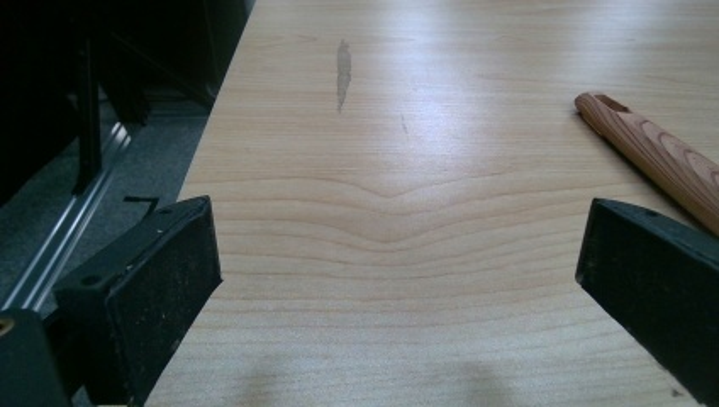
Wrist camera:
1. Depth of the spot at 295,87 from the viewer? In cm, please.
22.2
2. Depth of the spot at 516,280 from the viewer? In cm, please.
13.6
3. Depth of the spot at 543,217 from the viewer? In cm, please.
15.7
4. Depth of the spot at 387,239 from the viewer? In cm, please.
14.7
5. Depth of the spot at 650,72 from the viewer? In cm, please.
24.9
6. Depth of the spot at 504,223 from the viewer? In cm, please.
15.5
